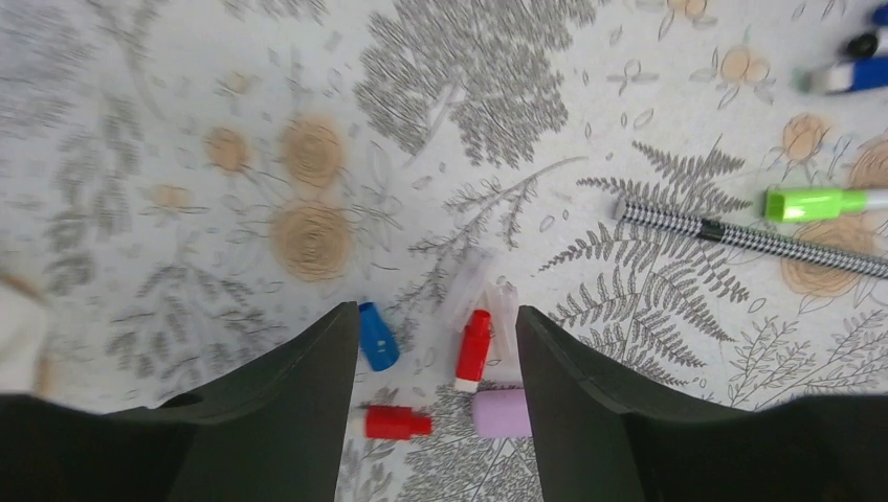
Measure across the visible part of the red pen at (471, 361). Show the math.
Actual span ≈ 4.2 cm
Endpoints: (464, 392), (483, 310)
Span in the image = √((483 − 464)² + (392 − 310)²) = 84 px
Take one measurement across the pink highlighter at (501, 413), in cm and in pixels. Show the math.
Actual span ≈ 2.3 cm
Endpoints: (500, 391), (503, 438)
Span in the image = √((503 − 500)² + (438 − 391)²) = 47 px
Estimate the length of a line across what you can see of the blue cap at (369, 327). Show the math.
Actual span ≈ 3.2 cm
Endpoints: (359, 306), (389, 366)
Span in the image = √((389 − 359)² + (366 − 306)²) = 67 px
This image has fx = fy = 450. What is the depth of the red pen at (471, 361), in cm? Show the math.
Depth = focal length × actual span / span in the image = 450 × 4.2 / 84 = 22.5 cm
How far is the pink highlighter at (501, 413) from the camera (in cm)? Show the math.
Depth = focal length × actual span / span in the image = 450 × 2.3 / 47 = 22.0 cm
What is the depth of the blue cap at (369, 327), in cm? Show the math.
Depth = focal length × actual span / span in the image = 450 × 3.2 / 67 = 21.5 cm
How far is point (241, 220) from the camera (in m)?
0.21
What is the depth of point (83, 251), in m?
0.22
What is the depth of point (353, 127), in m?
0.20
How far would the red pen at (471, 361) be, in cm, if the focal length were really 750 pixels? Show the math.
Depth = focal length × actual span / span in the image = 750 × 4.2 / 84 = 37.5 cm
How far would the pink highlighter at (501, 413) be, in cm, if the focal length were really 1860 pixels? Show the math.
Depth = focal length × actual span / span in the image = 1860 × 2.3 / 47 = 91.0 cm
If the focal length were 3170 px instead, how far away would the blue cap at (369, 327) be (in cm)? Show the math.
Depth = focal length × actual span / span in the image = 3170 × 3.2 / 67 = 151.4 cm
